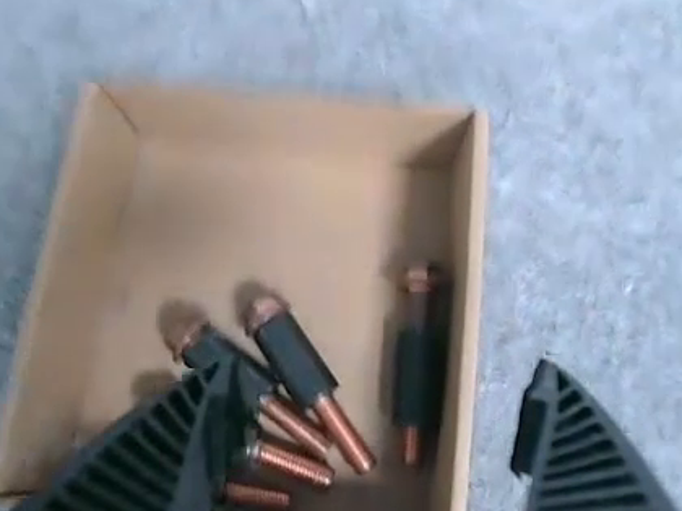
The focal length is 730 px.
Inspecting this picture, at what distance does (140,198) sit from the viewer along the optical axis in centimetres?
31.2

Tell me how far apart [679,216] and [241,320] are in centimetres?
18.0

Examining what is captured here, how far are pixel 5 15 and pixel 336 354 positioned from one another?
23.2cm

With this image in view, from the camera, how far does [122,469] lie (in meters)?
0.098

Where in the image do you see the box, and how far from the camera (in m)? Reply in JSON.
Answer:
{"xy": [255, 176], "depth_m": 0.313}

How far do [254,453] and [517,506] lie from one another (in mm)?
97

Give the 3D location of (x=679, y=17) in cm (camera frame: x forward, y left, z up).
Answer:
(32.6, -14.7, 10.4)

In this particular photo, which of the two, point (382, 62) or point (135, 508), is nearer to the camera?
point (135, 508)

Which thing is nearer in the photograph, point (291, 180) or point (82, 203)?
point (82, 203)

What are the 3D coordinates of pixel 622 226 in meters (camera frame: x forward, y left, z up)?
(0.300, -0.113, 0.012)

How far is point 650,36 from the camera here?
32.4 centimetres

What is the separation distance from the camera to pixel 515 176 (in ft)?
1.013

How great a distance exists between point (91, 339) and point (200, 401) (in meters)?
0.193

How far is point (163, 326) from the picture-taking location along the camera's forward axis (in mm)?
296

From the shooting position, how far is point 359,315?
11.53 inches

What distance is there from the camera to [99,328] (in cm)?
29.5

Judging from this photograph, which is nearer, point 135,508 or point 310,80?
point 135,508

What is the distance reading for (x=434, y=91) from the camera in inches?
12.69
